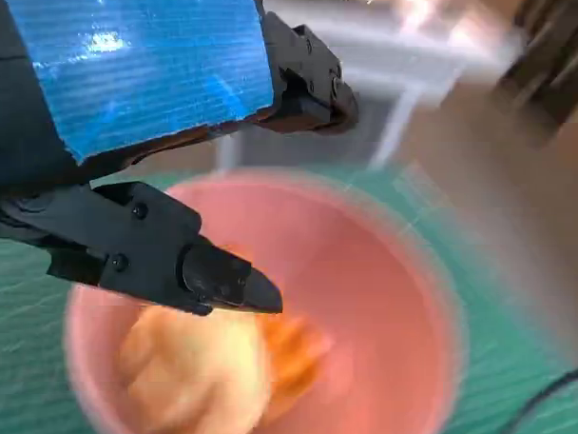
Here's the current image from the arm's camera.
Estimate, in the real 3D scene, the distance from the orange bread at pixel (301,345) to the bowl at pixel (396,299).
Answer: about 7.2 centimeters
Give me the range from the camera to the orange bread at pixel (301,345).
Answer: about 25.6 centimeters
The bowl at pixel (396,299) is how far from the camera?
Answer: about 23.9 centimeters
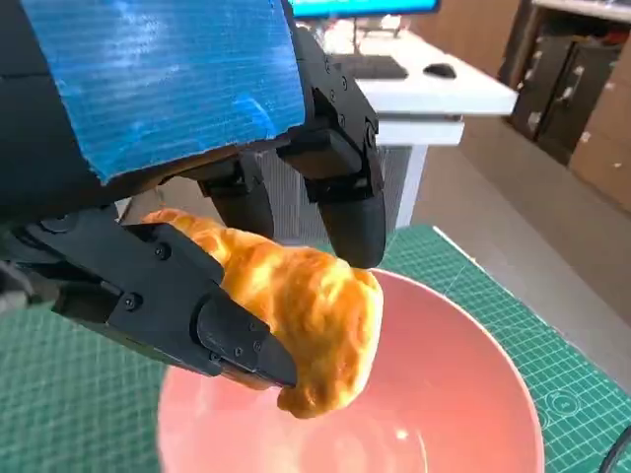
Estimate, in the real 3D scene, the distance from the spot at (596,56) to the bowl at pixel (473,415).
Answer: about 254.5 centimeters
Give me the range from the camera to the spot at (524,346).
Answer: about 36.8 centimeters
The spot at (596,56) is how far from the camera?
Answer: about 205.3 centimeters
